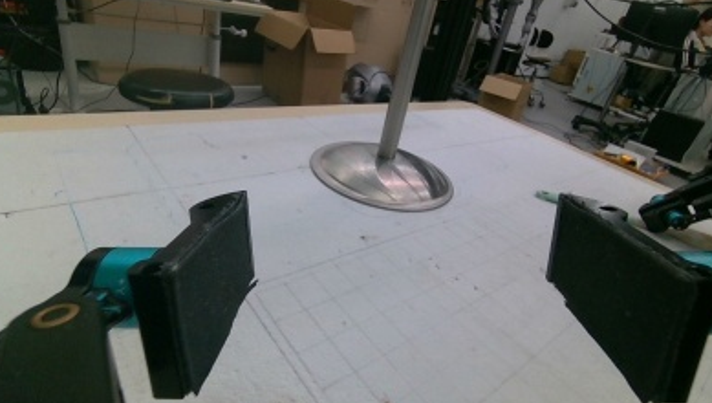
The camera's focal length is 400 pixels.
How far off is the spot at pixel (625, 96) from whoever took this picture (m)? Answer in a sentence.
The distance from the camera to the spot at pixel (625, 96) is 3.44 metres.
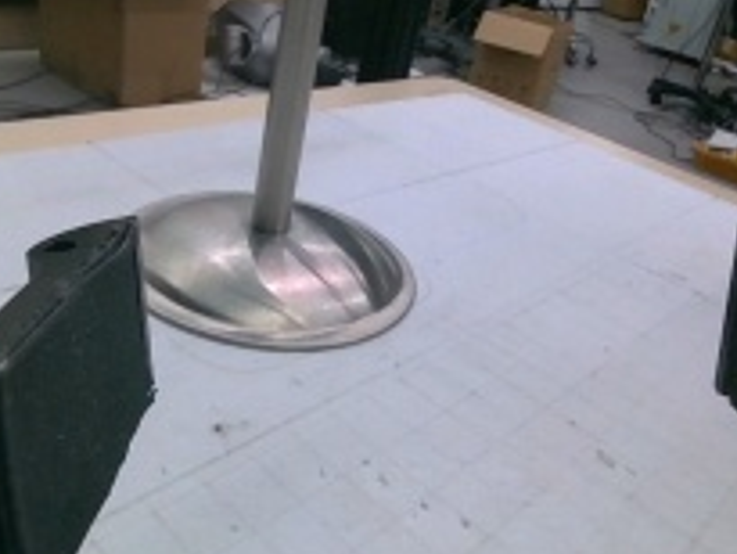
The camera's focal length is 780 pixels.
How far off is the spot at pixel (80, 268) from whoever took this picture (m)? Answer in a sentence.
The distance from the camera to the spot at pixel (80, 268) is 0.08 metres.
